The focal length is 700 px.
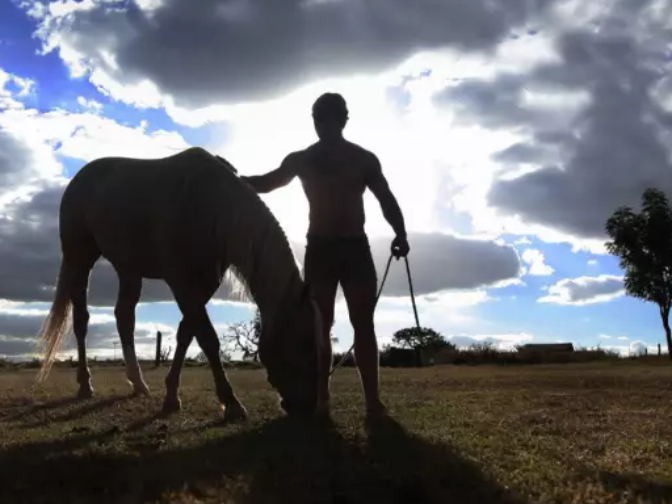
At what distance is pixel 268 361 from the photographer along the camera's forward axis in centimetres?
541

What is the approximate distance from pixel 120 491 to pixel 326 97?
4.11 meters

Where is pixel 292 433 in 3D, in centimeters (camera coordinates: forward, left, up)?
(457, 30, -118)

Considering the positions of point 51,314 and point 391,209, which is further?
point 51,314

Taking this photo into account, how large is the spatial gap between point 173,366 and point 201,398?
182 cm

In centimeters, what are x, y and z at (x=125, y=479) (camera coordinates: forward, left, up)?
(283, 87, -94)

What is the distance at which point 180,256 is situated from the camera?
243 inches

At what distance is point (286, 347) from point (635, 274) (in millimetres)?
43337

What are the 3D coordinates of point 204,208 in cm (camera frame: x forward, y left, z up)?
(616, 119, 40)

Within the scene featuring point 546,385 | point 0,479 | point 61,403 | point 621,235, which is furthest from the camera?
point 621,235

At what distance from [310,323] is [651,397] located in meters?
4.95

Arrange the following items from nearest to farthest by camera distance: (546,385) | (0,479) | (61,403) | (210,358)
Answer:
(0,479), (210,358), (61,403), (546,385)

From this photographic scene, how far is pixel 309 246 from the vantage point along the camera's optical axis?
593 centimetres

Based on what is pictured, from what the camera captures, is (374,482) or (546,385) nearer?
(374,482)

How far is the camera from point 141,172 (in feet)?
23.3

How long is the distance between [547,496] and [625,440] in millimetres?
2115

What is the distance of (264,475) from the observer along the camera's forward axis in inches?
119

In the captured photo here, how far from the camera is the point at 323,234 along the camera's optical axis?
5.86m

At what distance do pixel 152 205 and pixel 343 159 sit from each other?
6.66 ft

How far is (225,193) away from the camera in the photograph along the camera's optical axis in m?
6.05

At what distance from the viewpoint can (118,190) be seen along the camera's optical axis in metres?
7.22

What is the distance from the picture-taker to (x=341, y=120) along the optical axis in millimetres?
6069

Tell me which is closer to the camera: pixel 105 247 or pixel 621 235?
pixel 105 247
